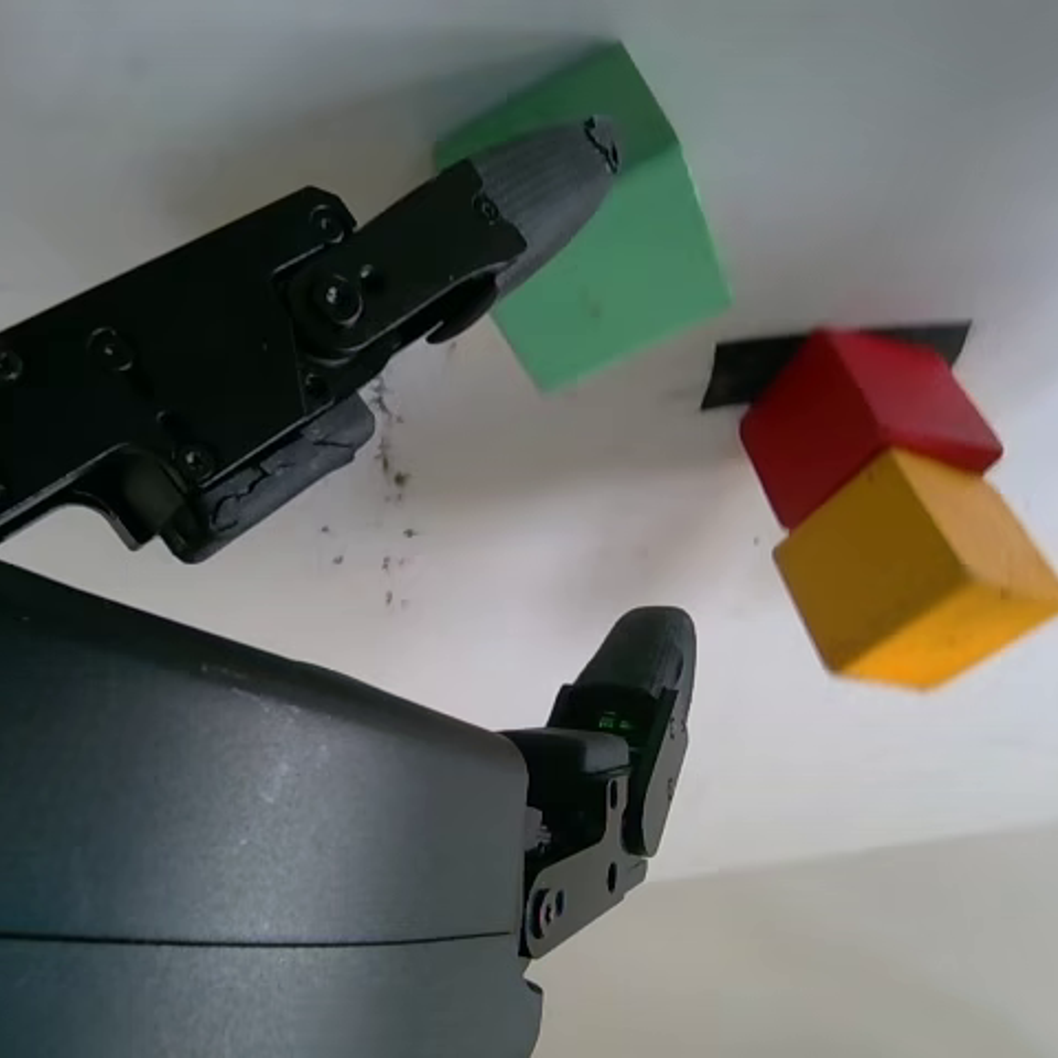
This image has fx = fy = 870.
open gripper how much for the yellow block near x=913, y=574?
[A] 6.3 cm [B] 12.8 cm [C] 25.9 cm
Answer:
A
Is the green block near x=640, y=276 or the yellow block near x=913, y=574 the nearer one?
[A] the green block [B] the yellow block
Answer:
A
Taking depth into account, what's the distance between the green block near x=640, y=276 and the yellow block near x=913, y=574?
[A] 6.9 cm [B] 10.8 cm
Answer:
B
